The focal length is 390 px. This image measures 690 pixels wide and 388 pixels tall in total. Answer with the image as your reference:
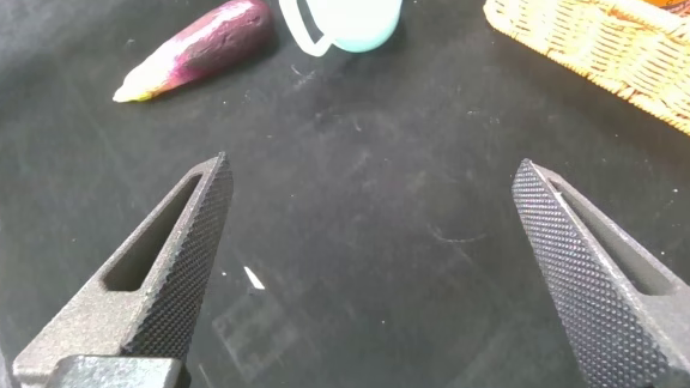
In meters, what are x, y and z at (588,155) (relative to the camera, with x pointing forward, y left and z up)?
(0.251, -0.158, 0.025)

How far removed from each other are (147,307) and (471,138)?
24.2 cm

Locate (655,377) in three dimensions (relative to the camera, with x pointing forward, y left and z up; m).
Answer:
(0.068, -0.055, -0.032)

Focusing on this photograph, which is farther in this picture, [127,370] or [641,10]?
[641,10]

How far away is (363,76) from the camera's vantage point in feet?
1.038

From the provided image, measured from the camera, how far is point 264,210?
292 mm

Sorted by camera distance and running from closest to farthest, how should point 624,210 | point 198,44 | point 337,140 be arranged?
point 624,210
point 337,140
point 198,44

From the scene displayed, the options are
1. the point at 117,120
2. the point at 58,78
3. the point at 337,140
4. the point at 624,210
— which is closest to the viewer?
the point at 624,210

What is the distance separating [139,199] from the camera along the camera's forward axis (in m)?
0.326

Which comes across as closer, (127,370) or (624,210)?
(127,370)

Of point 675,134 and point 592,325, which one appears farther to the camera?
point 675,134

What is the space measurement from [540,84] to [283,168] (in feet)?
0.651

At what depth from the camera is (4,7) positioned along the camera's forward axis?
0.491 meters

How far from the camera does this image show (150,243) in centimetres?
9.9

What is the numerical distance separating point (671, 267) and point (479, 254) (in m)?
0.103

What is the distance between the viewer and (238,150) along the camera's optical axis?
31.8 cm

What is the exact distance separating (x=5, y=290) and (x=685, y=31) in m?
0.507

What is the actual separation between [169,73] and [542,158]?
309 millimetres

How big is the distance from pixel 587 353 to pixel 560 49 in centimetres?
24.5

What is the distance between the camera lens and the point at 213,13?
13.22 inches

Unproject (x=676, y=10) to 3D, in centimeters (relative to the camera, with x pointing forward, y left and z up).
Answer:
(25.8, -22.2, 12.3)

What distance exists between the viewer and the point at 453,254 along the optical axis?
0.813ft

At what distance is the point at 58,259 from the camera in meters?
0.324
